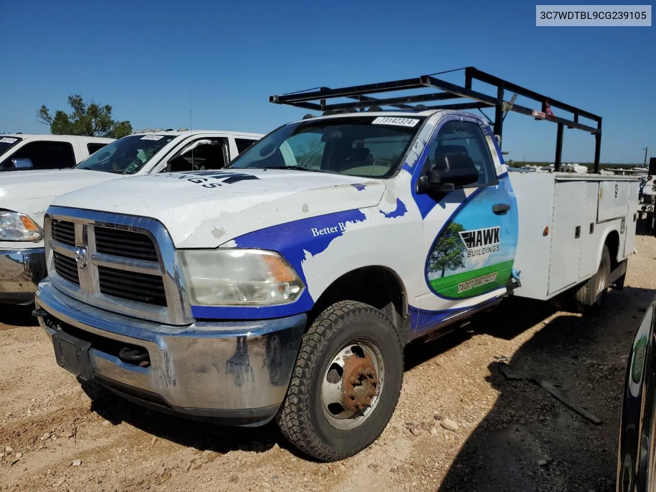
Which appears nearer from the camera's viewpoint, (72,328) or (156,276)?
(156,276)

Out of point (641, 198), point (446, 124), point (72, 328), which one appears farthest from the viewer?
point (641, 198)

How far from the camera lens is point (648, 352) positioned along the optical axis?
171 cm

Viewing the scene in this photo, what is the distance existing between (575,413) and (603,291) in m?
3.00

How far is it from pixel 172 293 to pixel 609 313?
5.45 meters

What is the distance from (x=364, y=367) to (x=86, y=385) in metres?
2.23

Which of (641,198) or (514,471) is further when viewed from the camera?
(641,198)

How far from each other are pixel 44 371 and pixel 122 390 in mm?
1957

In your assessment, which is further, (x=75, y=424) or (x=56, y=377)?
(x=56, y=377)

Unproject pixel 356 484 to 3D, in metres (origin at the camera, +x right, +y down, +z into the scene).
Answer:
(0.15, 1.26, 2.65)

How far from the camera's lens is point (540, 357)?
4.53 m

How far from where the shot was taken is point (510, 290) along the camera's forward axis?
435cm

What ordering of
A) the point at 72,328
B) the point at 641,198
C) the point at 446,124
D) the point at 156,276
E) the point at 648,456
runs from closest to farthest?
the point at 648,456, the point at 156,276, the point at 72,328, the point at 446,124, the point at 641,198

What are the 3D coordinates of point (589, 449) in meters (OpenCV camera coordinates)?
(1.57, 1.23, 3.01)

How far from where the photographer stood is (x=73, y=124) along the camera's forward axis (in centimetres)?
2164

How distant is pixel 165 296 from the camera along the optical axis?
2.30 meters

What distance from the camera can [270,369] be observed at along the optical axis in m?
2.26

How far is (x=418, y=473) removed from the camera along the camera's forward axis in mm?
2760

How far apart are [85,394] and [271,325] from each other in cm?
211

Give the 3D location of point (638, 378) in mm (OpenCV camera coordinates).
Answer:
(1080, 460, 1733)

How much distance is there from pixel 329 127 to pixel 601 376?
2.98m

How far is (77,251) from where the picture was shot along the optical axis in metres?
2.69

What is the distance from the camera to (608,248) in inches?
230
